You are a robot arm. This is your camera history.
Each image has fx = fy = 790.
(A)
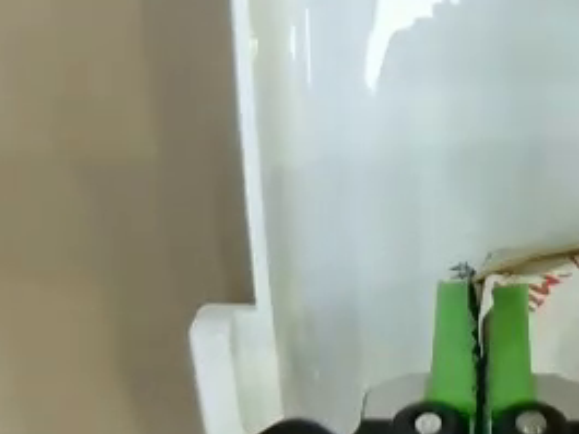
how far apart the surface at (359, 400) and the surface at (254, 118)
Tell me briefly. Best guess: 79 millimetres.
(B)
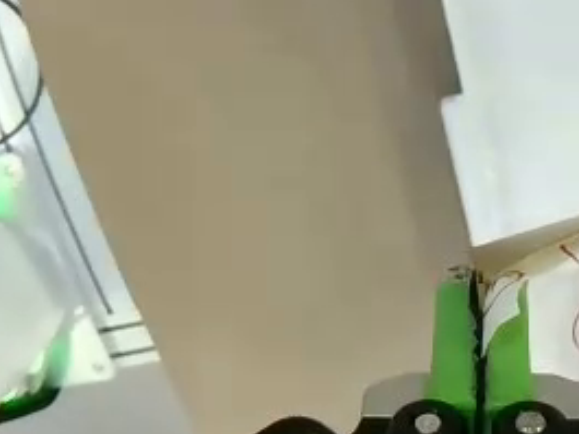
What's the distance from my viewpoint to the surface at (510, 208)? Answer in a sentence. The camera is 494 millimetres from the surface at (510, 208).
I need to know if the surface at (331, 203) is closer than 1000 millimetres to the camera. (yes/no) Yes.
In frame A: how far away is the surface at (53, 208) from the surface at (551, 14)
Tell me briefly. Estimated: 136 millimetres.
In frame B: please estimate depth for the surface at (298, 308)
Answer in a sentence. It's roughly 551 millimetres from the lens.
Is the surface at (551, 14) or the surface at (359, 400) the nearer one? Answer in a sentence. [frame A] The surface at (551, 14) is closest.
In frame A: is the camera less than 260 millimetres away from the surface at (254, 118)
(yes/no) Yes.
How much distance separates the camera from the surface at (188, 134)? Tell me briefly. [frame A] 191 millimetres.
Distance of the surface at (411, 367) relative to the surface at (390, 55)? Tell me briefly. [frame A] Roughly 78 millimetres in a straight line.
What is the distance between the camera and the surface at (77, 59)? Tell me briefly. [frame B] 485 millimetres, roughly.
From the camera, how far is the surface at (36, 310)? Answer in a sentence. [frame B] It's roughly 688 millimetres from the lens.
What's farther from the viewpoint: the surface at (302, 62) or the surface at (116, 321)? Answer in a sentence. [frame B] The surface at (116, 321) is the more distant one.
